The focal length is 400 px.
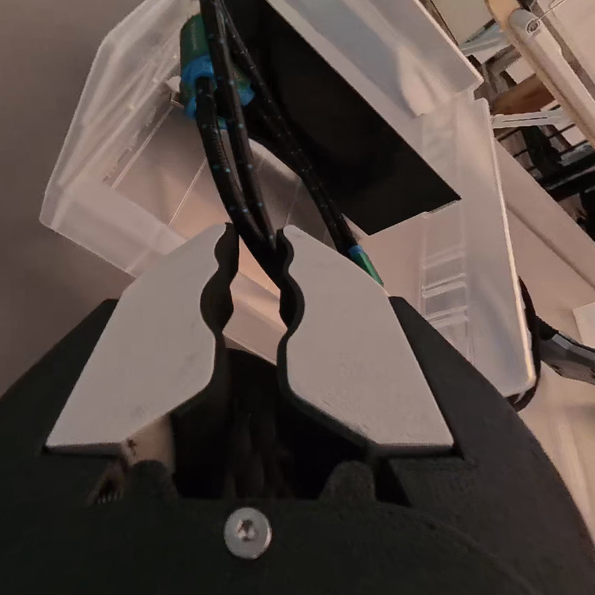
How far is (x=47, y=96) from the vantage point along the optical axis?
18.0 centimetres

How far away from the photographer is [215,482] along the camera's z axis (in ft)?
0.55

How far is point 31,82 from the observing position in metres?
0.18

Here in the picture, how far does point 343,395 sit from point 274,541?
1.09 inches

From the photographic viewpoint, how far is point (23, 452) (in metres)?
0.06

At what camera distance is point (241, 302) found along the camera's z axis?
165 mm

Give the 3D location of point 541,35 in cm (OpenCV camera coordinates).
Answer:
(23.6, -25.9, 38.9)

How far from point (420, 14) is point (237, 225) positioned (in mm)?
290

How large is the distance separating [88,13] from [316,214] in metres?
0.19

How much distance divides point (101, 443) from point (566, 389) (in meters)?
0.56

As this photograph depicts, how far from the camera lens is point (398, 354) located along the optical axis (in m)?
0.08

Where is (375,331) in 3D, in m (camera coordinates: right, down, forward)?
(0.016, 0.007, 0.088)

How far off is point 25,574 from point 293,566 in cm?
3.1

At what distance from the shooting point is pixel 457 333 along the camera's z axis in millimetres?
233

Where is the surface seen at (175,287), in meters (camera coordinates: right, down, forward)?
(-0.031, -0.003, 0.095)

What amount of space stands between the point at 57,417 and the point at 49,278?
0.383 ft

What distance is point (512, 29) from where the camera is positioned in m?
0.40

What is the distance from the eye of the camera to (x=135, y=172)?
7.82 inches
